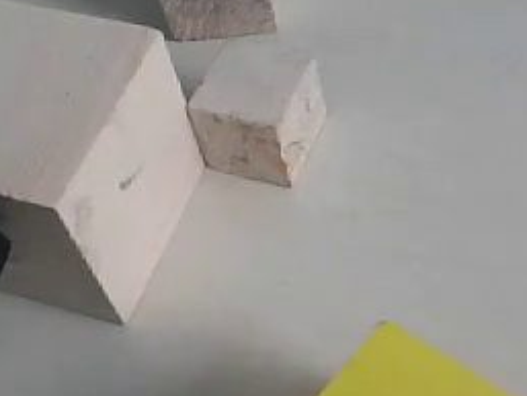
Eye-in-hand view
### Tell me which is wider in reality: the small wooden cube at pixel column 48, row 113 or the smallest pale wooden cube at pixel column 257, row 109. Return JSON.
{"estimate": "small wooden cube"}

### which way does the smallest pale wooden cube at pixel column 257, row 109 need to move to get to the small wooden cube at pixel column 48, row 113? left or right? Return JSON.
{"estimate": "left"}

